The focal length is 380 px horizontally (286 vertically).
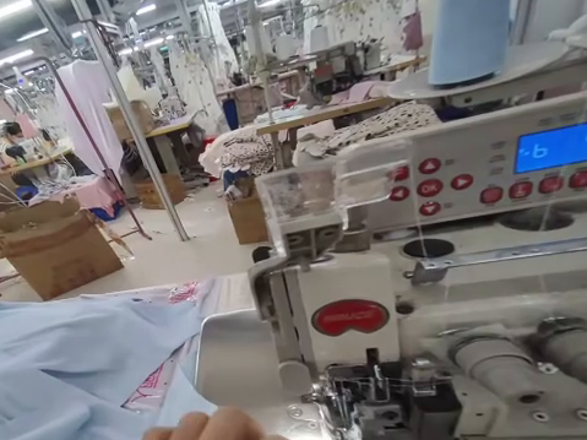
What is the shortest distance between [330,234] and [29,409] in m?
0.386

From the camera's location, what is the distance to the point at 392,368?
19.0 cm

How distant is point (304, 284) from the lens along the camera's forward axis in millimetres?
183

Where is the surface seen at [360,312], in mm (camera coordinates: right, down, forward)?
(31, 56, 186)

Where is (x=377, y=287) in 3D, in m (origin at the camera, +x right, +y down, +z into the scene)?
(0.037, 0.041, 0.187)

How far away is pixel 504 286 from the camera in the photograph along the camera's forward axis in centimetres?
20.8

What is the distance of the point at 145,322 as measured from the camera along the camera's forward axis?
0.442 metres

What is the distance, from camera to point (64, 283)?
6.654ft

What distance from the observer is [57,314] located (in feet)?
1.445

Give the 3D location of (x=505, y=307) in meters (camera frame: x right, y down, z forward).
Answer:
(0.091, 0.054, 0.198)

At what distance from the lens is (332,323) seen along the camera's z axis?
0.185 m

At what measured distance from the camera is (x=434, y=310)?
19.6cm

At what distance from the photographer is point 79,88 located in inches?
110.06
